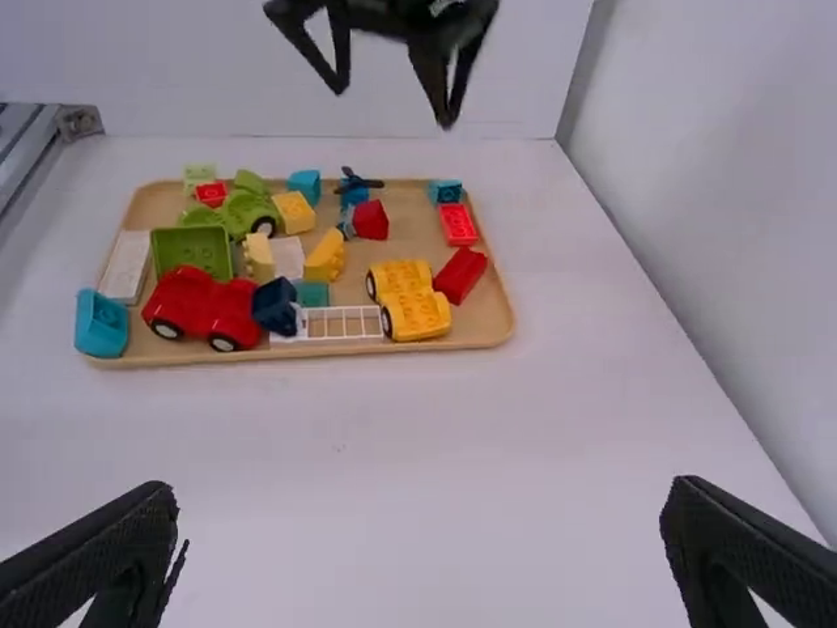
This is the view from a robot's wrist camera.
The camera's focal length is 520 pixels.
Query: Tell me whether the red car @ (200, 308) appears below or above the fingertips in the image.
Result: above
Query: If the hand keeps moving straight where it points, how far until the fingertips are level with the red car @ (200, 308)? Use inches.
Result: 12.3
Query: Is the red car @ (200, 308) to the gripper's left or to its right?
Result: left
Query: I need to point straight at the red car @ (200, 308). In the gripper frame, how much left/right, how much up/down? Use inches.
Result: left: 7.2 / down: 4.0
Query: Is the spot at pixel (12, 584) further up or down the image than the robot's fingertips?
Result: down
